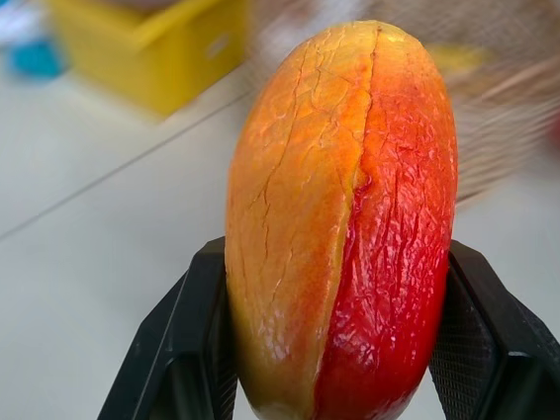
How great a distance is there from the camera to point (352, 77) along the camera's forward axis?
73mm

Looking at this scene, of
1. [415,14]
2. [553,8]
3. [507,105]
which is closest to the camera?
[507,105]

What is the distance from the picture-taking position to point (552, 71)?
0.196 metres

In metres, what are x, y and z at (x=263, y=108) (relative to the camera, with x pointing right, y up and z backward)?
(-0.003, 0.021, -0.080)

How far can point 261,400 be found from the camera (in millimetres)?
67

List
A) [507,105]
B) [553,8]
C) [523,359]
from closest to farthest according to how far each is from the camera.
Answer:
[523,359], [507,105], [553,8]

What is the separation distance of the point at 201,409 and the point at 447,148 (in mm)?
63

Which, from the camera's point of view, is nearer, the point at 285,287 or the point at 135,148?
the point at 285,287

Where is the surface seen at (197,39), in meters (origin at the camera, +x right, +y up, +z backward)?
(-0.058, 0.121, -0.278)

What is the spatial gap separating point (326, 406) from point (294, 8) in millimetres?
297

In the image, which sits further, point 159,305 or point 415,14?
point 415,14

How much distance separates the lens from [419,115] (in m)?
0.071

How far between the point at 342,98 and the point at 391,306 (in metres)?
0.037

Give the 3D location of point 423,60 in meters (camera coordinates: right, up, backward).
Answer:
(0.031, 0.032, -0.082)

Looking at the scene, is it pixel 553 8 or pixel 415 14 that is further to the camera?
pixel 415 14

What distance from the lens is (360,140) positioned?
0.064m

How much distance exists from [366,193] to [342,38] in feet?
0.133

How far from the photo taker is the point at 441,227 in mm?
66

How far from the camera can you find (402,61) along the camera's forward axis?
77 mm

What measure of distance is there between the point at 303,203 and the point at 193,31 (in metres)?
0.248

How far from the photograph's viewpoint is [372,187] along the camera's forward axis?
6.1cm

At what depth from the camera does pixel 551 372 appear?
56mm
